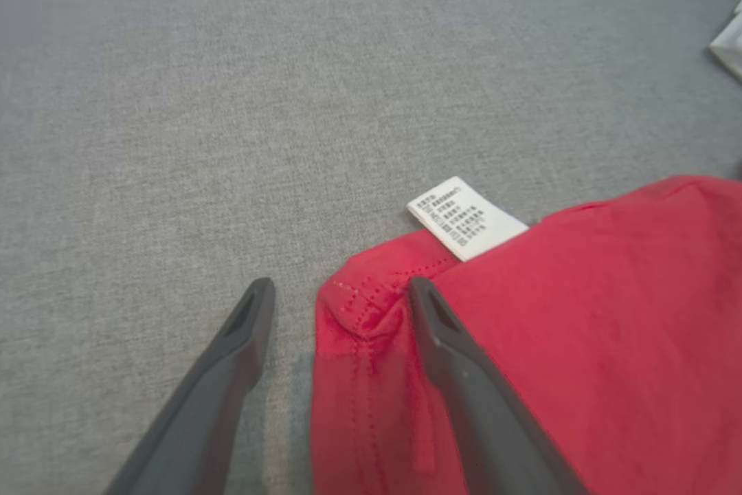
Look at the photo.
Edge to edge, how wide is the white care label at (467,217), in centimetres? 3.0
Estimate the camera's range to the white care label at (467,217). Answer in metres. 0.113
